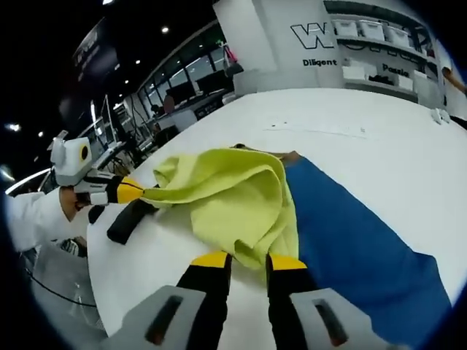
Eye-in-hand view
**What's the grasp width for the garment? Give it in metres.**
~0.107 m

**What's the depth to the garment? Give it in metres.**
~0.148 m

